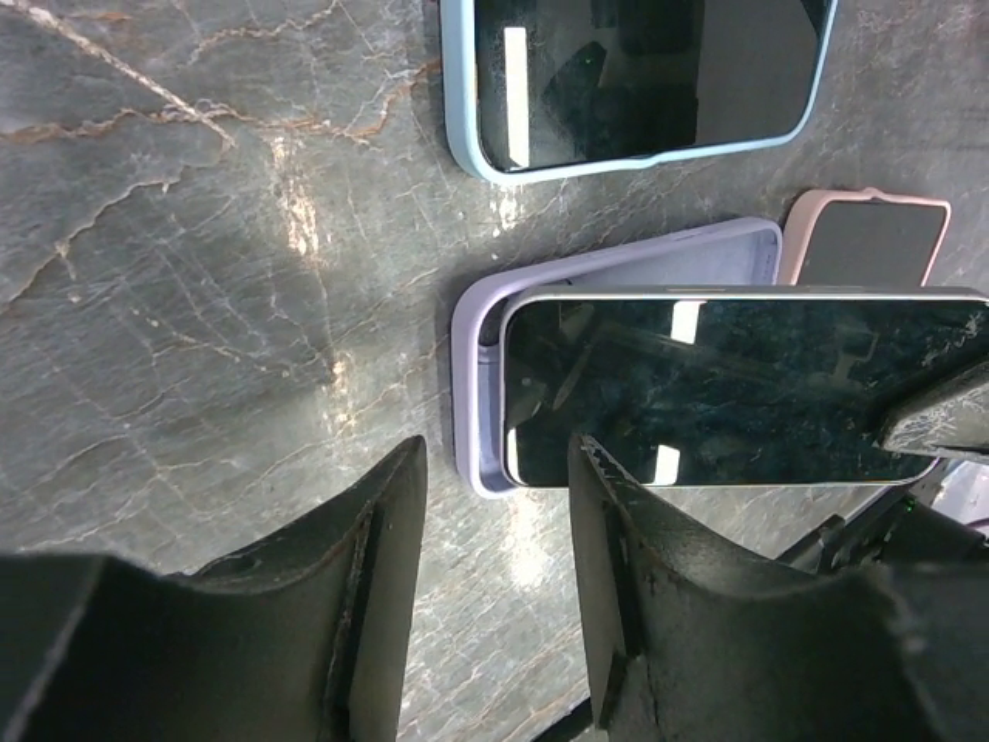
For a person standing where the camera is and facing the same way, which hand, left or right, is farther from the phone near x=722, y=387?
Left.
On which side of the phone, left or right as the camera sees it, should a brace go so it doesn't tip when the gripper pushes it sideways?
Right.
